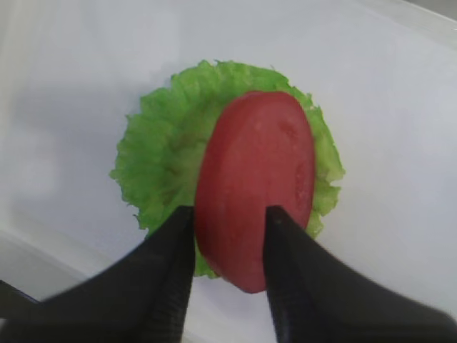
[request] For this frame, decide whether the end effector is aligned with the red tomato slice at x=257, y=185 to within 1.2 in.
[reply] Yep.
